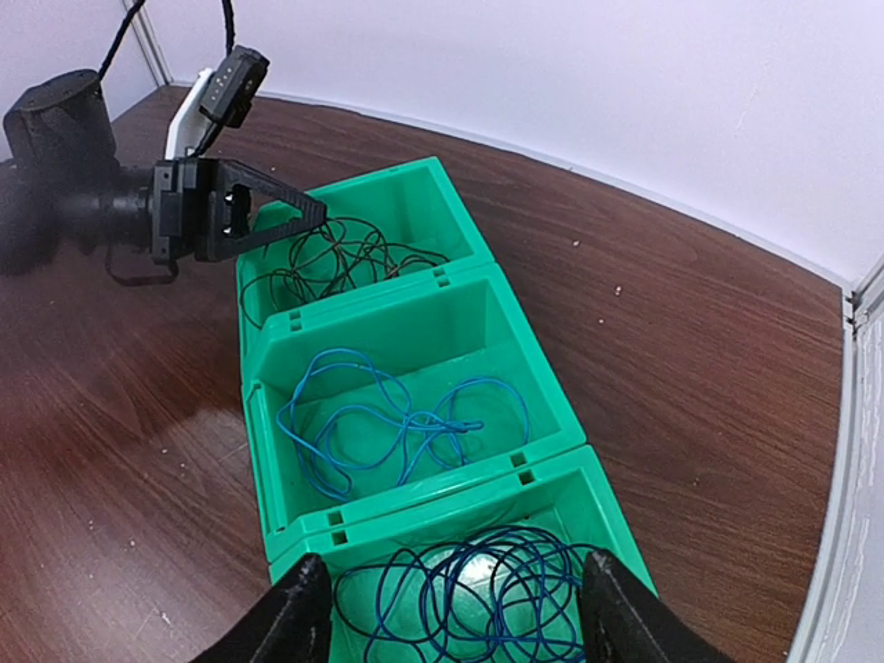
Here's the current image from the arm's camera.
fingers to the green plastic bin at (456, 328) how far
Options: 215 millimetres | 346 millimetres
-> 215 millimetres
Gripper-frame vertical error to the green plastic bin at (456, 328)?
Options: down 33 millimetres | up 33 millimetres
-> down 33 millimetres
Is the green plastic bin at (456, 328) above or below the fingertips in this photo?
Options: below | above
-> above
